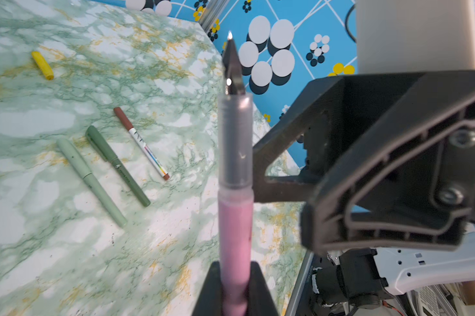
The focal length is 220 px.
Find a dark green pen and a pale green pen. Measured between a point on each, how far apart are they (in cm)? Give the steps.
Dark green pen: at (100, 145), depth ~ 31.5 cm
Pale green pen: at (76, 159), depth ~ 28.4 cm
Offset in the image plane ~ 2.2 cm
Depth offset = 31.5 - 28.4 = 3.1 cm
Total distance = sqrt(offset in the image plane**2 + depth offset**2) = sqrt(2.2**2 + 3.1**2) = 3.8 cm
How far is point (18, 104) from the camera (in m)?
0.282
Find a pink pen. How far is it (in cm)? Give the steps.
Location: (236, 196)
Opposite edges: (218, 194), (253, 194)
Apparent size = 253 - 218 = 35 px
Actual size ~ 1.1 cm
Depth = focal length * actual size / apparent size = 220 * 1.1 / 35 = 6.9 cm
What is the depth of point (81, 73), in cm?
36.2
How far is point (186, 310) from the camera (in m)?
0.294
